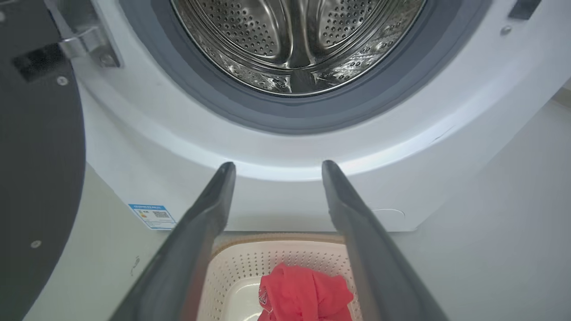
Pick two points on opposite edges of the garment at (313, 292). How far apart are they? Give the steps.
Real size ≈ 16.5 cm
Endpoints: (258, 292), (349, 292)
Apparent size = 349 − 258 = 91 px
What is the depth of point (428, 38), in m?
0.233
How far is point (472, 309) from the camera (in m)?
0.422
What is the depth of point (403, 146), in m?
0.314
